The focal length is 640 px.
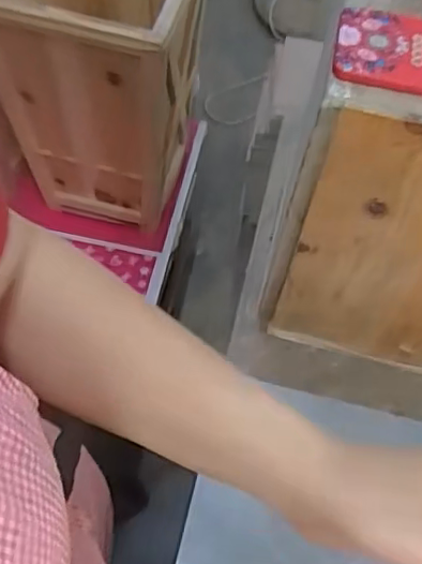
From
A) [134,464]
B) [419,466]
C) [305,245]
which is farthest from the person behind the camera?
[134,464]

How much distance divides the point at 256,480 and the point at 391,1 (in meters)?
0.410

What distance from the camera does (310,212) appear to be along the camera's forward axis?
55.5 cm

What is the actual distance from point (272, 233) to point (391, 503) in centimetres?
58.0

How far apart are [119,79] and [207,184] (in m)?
0.627

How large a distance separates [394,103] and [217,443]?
0.293m

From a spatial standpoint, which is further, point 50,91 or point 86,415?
point 50,91

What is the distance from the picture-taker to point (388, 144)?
47.0 cm

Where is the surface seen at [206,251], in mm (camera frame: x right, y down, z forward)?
(-12, -76, 1567)

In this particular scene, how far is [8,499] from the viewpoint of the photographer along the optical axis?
0.222 m

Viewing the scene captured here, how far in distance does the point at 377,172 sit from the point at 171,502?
1082 mm

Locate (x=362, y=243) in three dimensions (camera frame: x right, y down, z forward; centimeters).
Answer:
(13.7, -3.4, 57.4)

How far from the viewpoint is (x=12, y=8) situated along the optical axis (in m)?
0.750

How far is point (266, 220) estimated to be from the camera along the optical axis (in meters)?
0.834

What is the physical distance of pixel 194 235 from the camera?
61.02 inches

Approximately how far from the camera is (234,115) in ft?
5.383

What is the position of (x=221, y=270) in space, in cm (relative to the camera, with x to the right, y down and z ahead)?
(2.5, -2.8, 156.9)

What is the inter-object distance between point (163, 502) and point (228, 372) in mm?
1158

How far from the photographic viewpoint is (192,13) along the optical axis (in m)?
0.809

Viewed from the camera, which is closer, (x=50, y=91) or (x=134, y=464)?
(x=50, y=91)

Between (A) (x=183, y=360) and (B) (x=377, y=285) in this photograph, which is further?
(B) (x=377, y=285)

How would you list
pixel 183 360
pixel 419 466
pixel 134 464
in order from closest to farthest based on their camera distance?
pixel 419 466
pixel 183 360
pixel 134 464

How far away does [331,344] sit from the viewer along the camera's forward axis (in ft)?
2.488
